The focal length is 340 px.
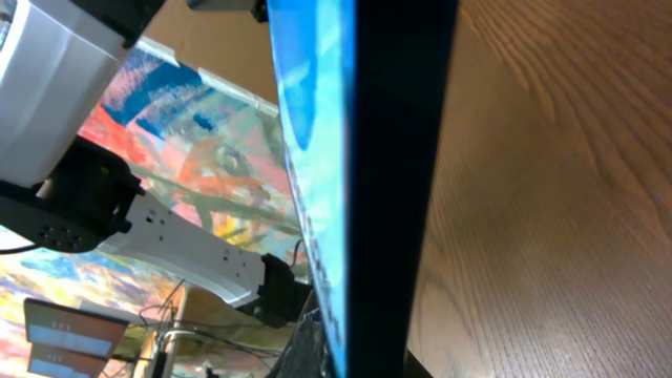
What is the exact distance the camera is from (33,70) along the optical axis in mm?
210

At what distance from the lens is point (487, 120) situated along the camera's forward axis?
43.9 centimetres

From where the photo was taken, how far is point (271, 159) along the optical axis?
3.491 feet

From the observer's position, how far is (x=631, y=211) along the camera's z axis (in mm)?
275

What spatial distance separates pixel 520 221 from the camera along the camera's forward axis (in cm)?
35.2

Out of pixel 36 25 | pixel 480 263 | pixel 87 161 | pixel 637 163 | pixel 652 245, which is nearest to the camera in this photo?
pixel 36 25

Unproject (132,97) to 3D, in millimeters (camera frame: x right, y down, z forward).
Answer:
(-522, -236, 883)

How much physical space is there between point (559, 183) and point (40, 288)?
1.941 m

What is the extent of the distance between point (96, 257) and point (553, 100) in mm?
1597

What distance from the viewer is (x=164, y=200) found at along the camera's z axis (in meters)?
1.158

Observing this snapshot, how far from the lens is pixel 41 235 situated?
0.299m

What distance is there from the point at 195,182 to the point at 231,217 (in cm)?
20.4

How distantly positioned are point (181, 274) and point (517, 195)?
0.395 metres

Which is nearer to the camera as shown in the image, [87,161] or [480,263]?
[87,161]

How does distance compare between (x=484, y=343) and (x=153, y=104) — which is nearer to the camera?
(x=484, y=343)

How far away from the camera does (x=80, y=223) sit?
0.310 metres

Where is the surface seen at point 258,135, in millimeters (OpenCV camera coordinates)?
(-217, -151, 1000)
